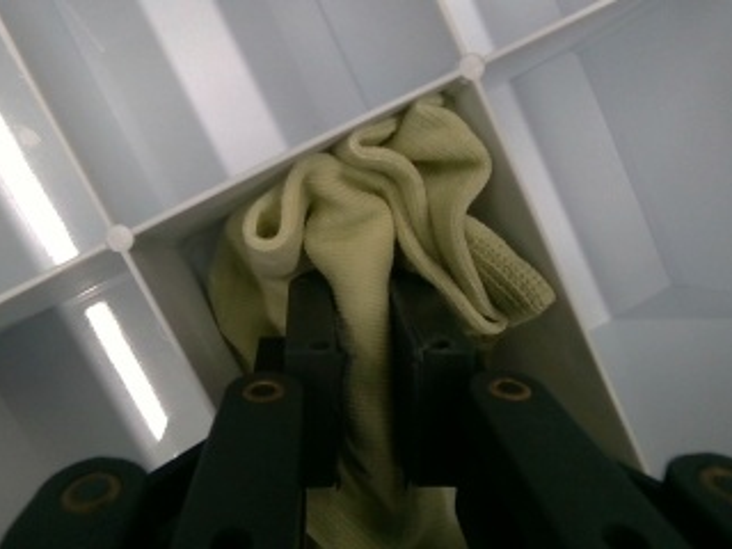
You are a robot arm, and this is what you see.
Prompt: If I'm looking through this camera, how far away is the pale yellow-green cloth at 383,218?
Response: 0.074 m

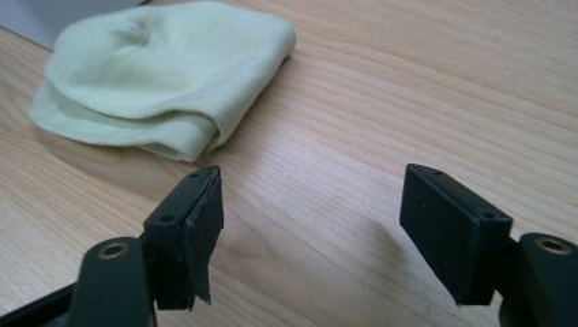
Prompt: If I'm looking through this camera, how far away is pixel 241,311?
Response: 0.100 m

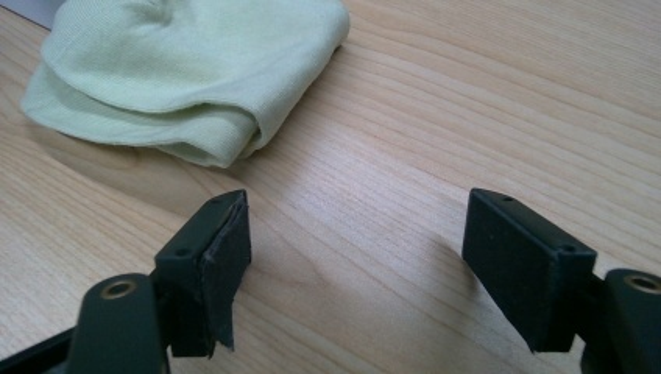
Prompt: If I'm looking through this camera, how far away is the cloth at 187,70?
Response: 0.123 m

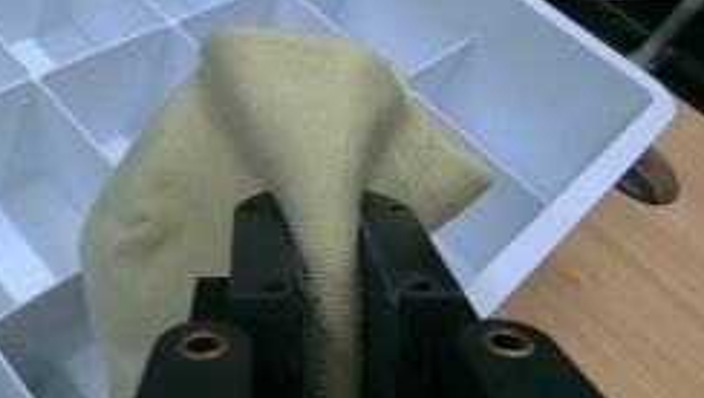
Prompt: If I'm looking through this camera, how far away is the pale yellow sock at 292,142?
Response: 0.094 m

